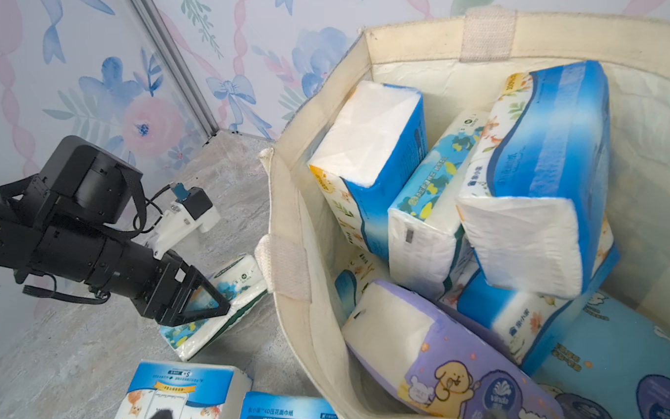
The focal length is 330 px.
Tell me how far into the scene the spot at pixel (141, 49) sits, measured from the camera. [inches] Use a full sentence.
From the lens, the spot at pixel (141, 49) is about 28 inches away.
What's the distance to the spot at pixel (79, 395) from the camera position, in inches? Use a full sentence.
From the viewpoint of this photo, the spot at pixel (79, 395) is 18 inches away.
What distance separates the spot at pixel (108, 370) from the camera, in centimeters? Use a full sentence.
Measured from the camera, the spot at pixel (108, 370) is 48 centimeters away.
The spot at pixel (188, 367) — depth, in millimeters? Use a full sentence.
The camera is separated from the spot at pixel (188, 367) by 378 millimeters.
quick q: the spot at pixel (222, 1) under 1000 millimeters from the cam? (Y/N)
Y.
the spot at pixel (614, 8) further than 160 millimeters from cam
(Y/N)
Y.
